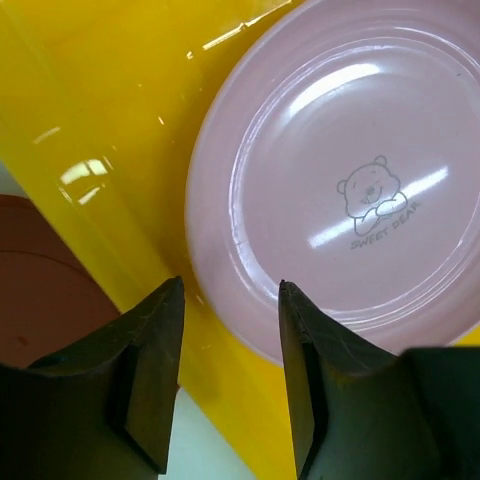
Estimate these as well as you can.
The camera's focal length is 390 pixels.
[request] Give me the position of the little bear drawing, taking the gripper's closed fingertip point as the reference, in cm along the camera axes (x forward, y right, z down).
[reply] (5.2, 6.8, -4.3)
